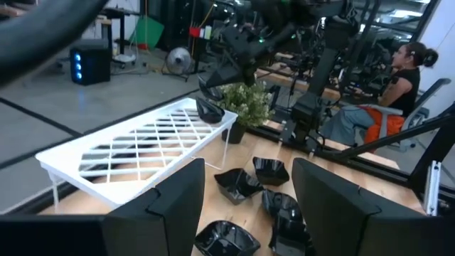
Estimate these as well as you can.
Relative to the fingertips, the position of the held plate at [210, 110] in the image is higher.
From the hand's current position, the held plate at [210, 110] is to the left.
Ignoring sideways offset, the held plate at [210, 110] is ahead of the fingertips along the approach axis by 35 cm.
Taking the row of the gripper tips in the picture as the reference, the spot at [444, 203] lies below it.
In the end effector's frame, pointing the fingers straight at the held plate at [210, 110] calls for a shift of 5 cm left and 7 cm down.
